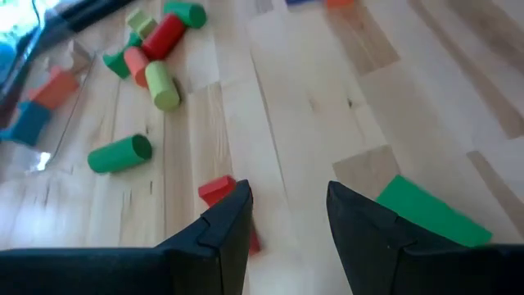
When the blue block at (22, 133) and the green block at (403, 197) are compared by distance to the camera, the closer is the green block.
In the real world, the longest dimension of the green cylinder at (126, 152) is about 6.8 centimetres.
The 3D distance between the green cylinder at (126, 152) and the blue block at (22, 133) comes to 23.2 centimetres.
In this image, the depth of the green cylinder at (126, 152) is roughly 27.5 centimetres.
